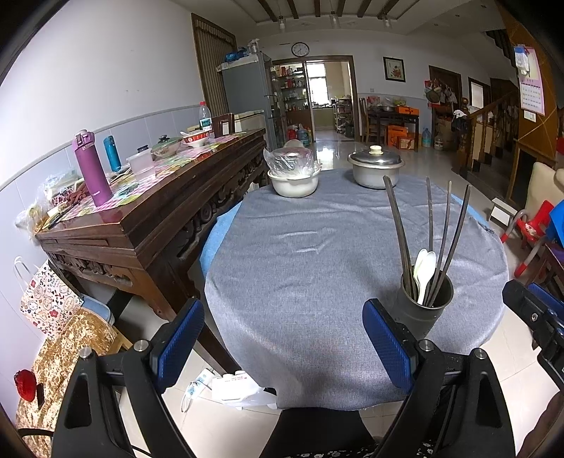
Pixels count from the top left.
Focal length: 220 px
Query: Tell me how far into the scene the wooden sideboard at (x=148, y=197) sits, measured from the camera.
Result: 36.0cm
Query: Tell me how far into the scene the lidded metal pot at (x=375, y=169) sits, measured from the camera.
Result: 65.5cm
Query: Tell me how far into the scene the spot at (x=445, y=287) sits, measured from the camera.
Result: 23.5cm
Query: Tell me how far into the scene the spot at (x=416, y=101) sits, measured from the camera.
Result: 334.7cm
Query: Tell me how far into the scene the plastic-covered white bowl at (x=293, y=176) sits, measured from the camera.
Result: 65.7cm
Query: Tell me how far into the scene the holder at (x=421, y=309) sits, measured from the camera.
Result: 21.5cm
